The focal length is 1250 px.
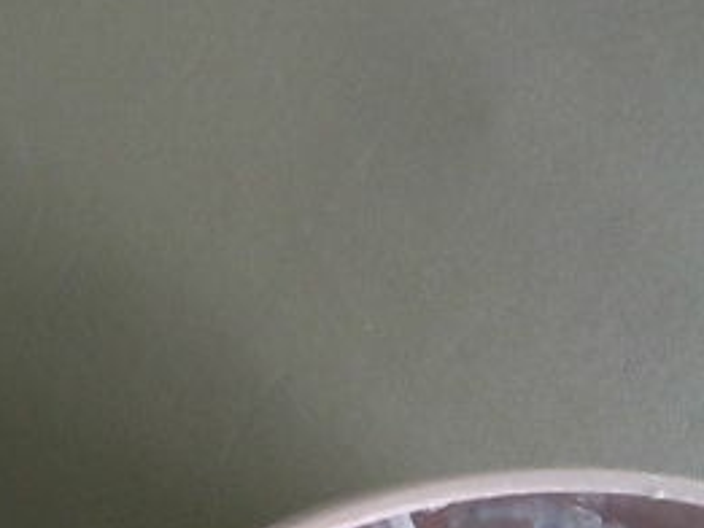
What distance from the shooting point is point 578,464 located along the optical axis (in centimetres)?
28.8

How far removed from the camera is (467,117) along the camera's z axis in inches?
11.16

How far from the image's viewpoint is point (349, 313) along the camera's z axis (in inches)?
11.02

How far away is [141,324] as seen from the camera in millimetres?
273

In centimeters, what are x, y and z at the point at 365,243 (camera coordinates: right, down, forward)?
(0.3, -0.4, 28.0)

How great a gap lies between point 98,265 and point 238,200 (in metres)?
0.034

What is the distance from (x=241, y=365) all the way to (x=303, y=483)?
0.030 metres

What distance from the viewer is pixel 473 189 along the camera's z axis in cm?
28.4

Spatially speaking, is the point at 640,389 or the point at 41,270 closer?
the point at 41,270

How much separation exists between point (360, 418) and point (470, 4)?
9.4cm

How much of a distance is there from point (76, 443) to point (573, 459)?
0.112m

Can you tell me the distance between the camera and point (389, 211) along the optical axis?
0.922ft

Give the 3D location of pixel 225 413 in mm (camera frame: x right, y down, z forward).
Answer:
(-28, 33, 276)

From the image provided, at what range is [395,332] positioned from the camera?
11.08 inches

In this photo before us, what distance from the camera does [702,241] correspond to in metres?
0.292

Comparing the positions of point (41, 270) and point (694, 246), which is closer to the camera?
point (41, 270)

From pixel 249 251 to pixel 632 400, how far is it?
93 mm

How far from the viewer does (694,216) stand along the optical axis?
291mm

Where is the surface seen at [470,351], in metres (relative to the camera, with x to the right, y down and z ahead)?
(0.026, 0.020, 0.284)

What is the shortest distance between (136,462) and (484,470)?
7.9 cm
